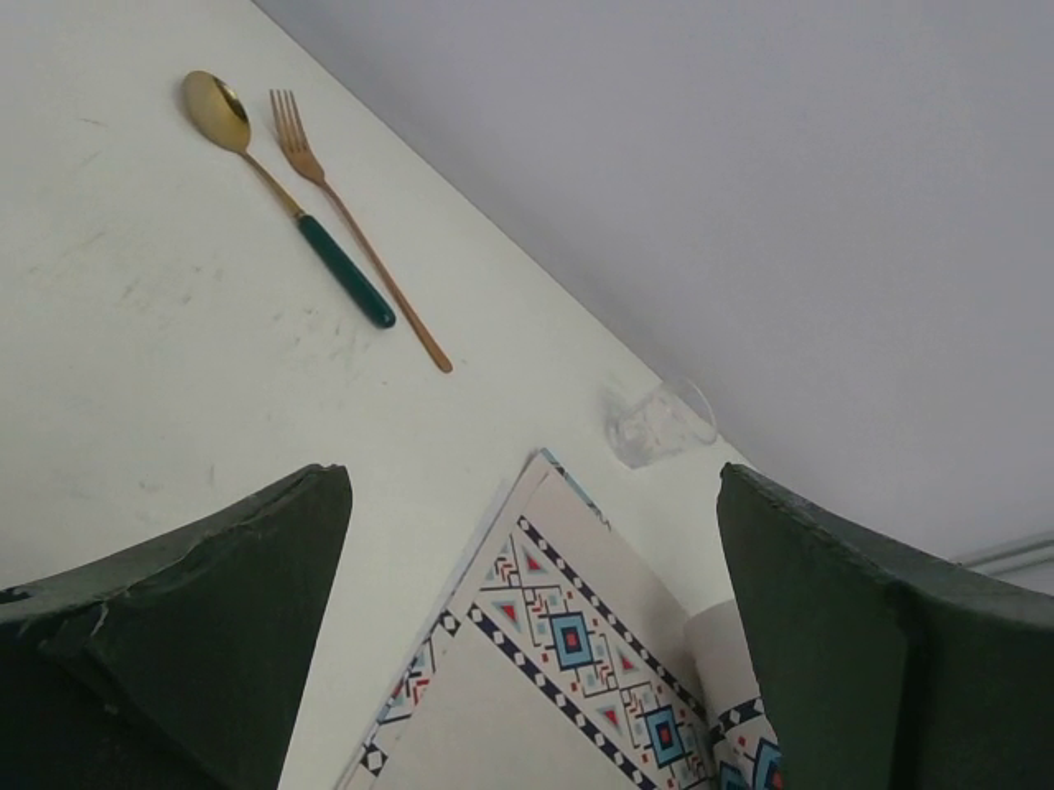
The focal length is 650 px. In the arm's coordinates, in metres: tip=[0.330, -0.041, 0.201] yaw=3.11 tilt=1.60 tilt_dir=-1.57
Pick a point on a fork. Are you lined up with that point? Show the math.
Fork: pixel (293, 147)
Going straight down, the gripper lands at: (192, 672)
Gap right in the image ≈ -0.060 m, ignoring height (the point only appears right of the landing spot because of the viewpoint)
Gap up in the image ≈ 0.321 m
Image right, in the arm's axes = (cos(yaw), sin(yaw)) = (cos(3.11), sin(3.11)) = (-1.000, 0.032)
Image up, in the arm's axes = (-sin(yaw), cos(yaw)) = (-0.032, -1.000)
Move = gap right × image right + gap up × image up = -0.060 × (-1.000, 0.032) + 0.321 × (-0.032, -1.000) = (0.050, -0.323) m
New position = tip + move = (0.330, -0.041) + (0.050, -0.323) = (0.380, -0.364) m
Distance to move = √(0.050² + (-0.323)²) = 0.327 m
Lined up (within 0.02 m)? 0.327 ≥ 0.02, so no
